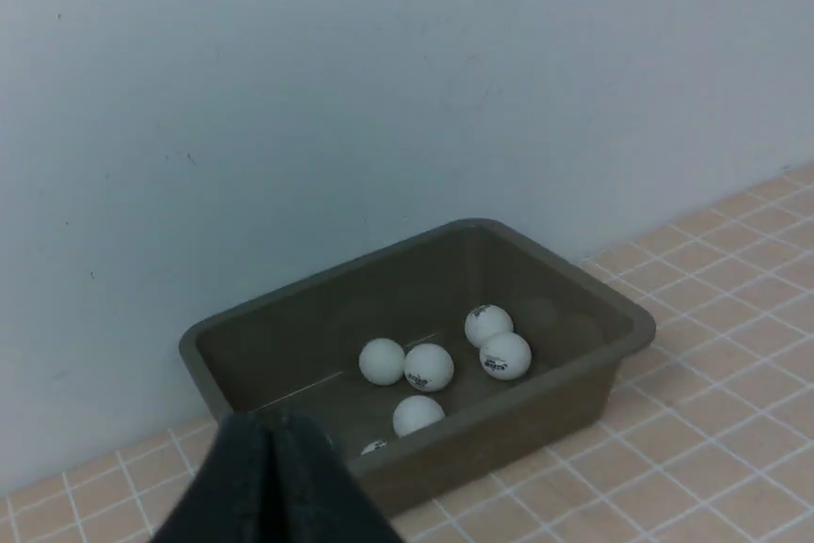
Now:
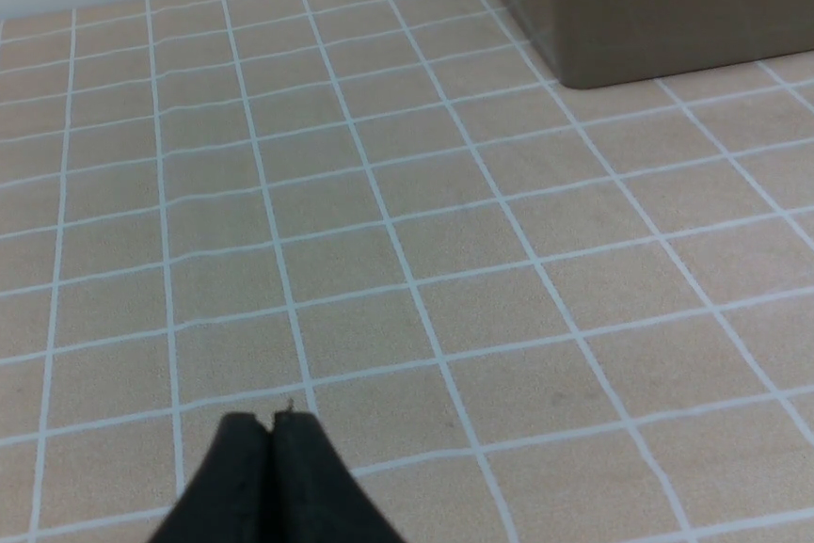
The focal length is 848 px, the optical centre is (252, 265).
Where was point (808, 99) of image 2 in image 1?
[466, 530]
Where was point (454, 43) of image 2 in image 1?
hidden
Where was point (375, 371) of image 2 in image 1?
out of view
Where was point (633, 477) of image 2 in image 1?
out of view
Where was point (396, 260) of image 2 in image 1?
out of view
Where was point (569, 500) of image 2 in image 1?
out of view
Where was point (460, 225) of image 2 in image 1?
out of view
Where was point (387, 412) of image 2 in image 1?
out of view
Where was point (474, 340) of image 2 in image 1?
out of view
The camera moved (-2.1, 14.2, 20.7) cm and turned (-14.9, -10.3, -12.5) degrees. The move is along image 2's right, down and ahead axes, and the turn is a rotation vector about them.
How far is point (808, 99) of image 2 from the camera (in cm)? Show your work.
Same point in image 1: (466, 530)
Lens distortion: small
With the camera's turn undone = (466, 530) rotated by (14.9, 10.3, 12.5) degrees = (580, 367)
Disparity in y = 367 − 99 = 268 px
Pixels from centre = 367 − 265 = 102 px
Depth = (focal length × move down − pixels from centre × move ahead) ÷ disparity = (848 × 14.2 − 102 × 20.7) ÷ 268 = (12041.6 − 2111.4) ÷ 268 = 9930.2 ÷ 268 = 37.1 cm
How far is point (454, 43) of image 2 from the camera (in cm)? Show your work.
Same point in image 1: hidden, so can't triangulate
Depth ≈ 45.3 cm
